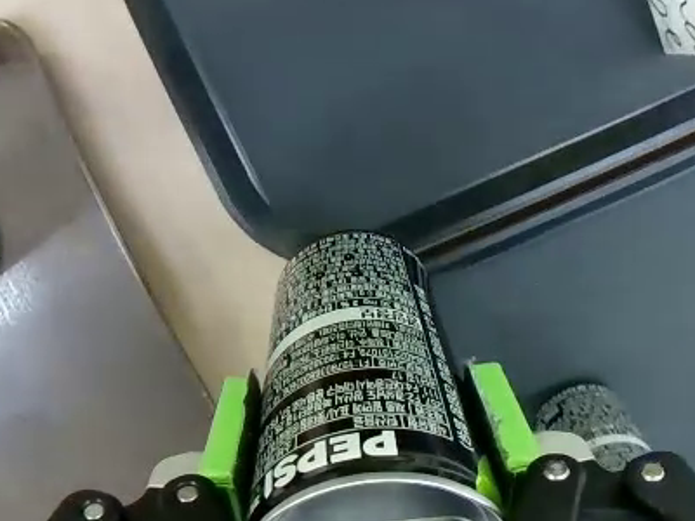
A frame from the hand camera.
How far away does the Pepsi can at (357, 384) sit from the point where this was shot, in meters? 0.119 m.
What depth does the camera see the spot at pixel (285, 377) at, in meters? 0.134 m.
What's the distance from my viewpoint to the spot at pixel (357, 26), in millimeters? 261 mm.
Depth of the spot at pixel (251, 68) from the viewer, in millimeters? 270 mm.
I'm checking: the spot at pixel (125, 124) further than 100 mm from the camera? Yes.
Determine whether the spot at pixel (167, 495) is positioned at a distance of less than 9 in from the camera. Yes.
